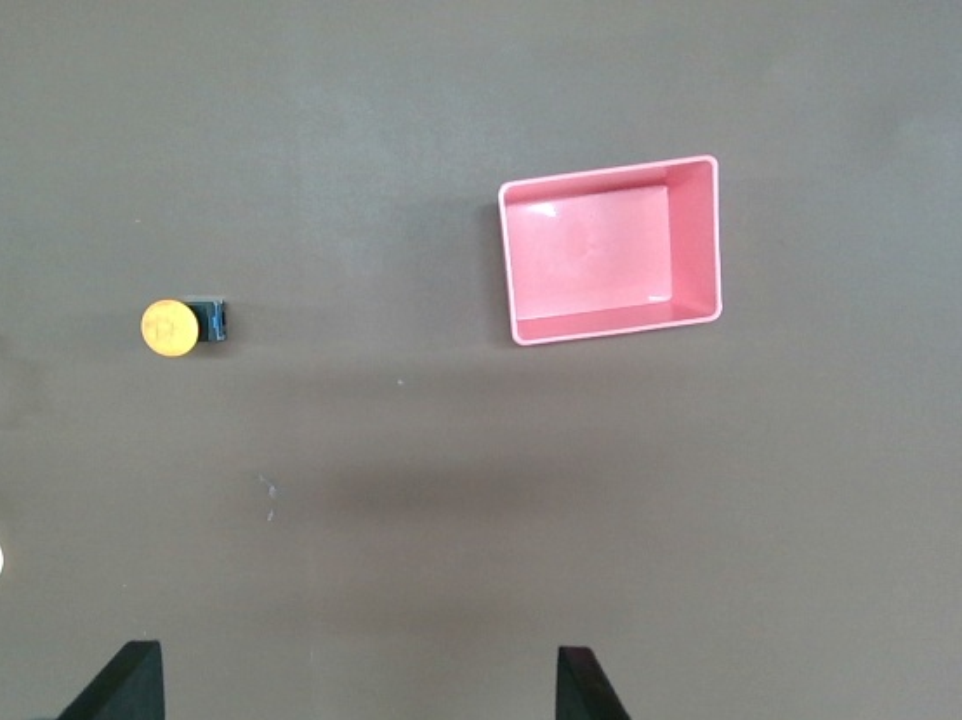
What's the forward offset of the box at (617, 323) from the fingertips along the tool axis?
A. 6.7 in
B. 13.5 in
B
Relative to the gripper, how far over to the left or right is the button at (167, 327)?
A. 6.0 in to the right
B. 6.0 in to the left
B
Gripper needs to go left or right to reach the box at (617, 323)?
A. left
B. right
B
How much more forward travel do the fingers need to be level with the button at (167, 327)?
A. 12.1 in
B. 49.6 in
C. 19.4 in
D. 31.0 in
A
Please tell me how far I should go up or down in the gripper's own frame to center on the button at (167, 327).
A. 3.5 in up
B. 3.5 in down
A
